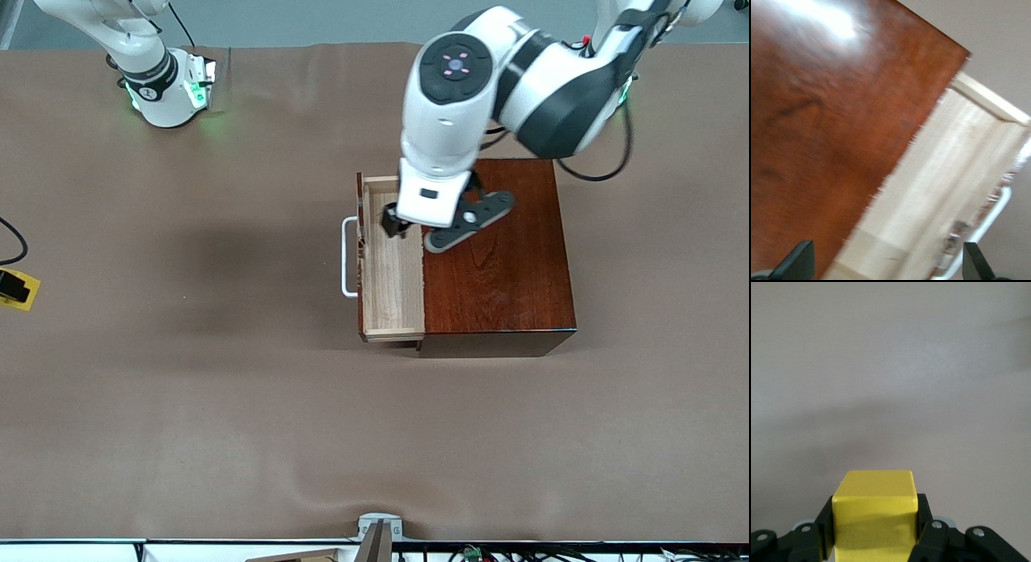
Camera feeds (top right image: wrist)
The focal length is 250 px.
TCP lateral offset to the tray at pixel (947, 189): right 7.1 cm
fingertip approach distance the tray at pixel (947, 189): 19.3 cm
